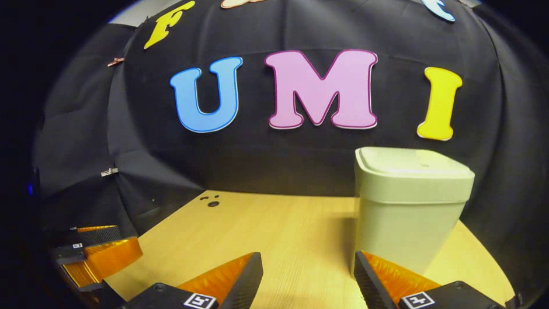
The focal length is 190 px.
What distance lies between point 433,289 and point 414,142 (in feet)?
2.008

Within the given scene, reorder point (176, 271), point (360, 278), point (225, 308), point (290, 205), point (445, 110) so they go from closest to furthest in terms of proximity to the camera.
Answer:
point (225, 308) < point (360, 278) < point (176, 271) < point (445, 110) < point (290, 205)

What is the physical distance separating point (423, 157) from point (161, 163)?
1.001 m

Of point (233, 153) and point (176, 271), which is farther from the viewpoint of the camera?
point (233, 153)

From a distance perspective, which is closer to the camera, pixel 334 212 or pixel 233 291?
pixel 233 291

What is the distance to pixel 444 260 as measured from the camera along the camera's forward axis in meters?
0.232

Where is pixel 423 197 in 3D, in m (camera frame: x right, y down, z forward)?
(0.203, 0.062, 0.192)

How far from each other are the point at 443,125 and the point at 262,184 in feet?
2.443

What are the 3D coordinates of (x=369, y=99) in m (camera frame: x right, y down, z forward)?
(0.279, -0.201, 0.499)

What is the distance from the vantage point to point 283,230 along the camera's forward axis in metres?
0.535

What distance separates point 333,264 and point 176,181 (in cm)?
81.3

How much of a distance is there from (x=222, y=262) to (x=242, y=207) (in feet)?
1.028

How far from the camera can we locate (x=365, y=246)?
0.253m

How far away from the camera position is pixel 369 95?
1.619 ft

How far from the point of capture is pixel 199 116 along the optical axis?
2.136 ft

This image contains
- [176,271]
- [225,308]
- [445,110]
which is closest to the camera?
[225,308]

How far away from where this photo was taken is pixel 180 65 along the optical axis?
0.589m

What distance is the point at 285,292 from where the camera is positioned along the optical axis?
11.54 inches

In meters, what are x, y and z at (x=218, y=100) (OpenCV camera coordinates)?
(-0.204, -0.219, 0.618)

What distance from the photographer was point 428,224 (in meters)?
0.194

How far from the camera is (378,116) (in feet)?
1.679

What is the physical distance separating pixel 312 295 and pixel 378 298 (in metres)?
0.318

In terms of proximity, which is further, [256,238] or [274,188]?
[274,188]
